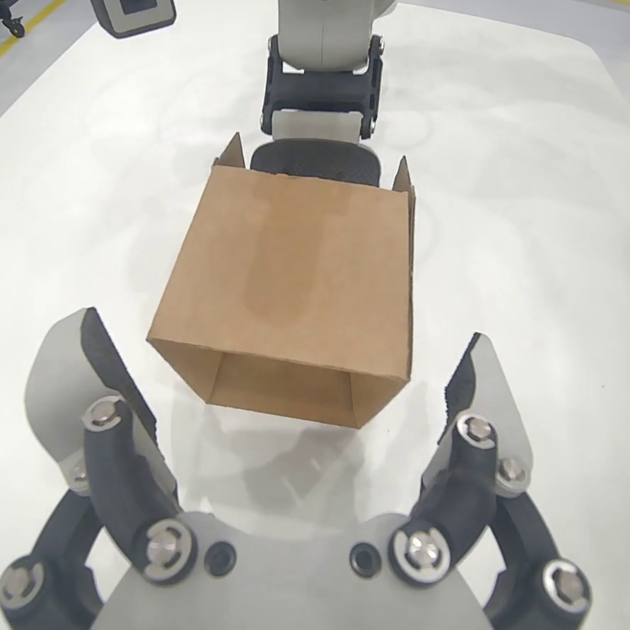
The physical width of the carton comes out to 0.082 meters.
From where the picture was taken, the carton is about 0.115 meters away.
